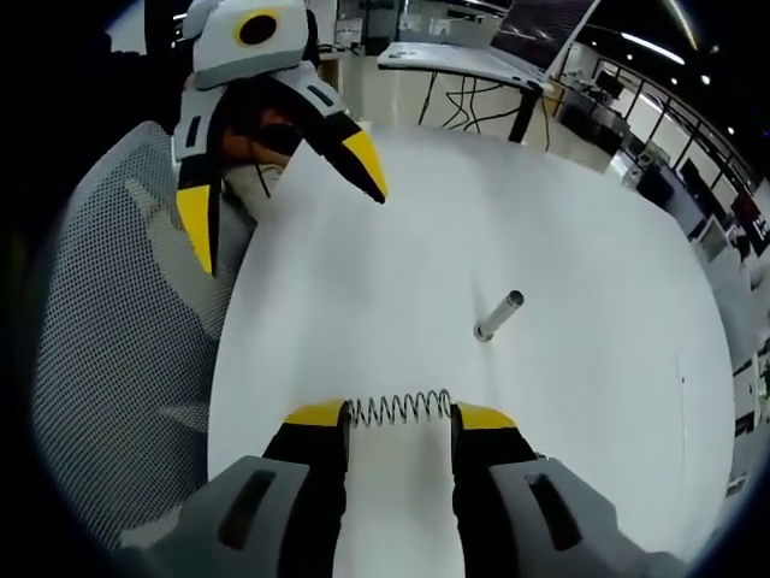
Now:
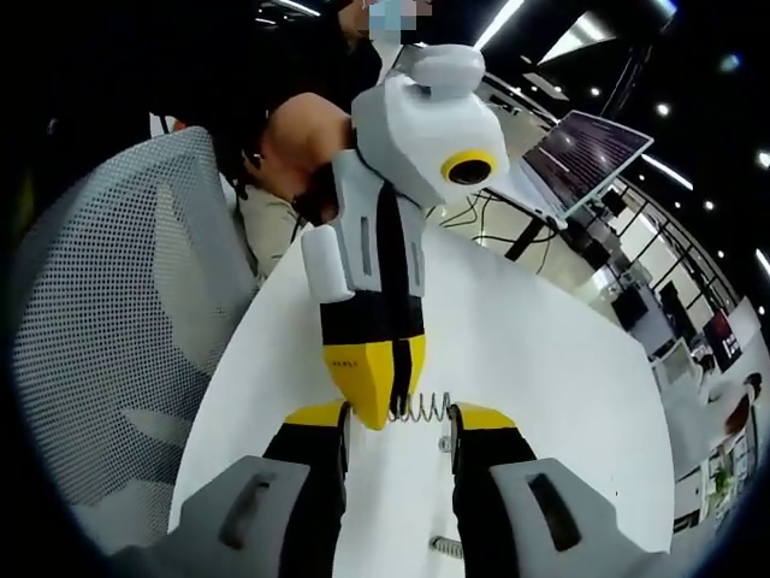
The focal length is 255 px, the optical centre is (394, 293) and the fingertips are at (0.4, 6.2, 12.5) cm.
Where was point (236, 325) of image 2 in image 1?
[234, 281]
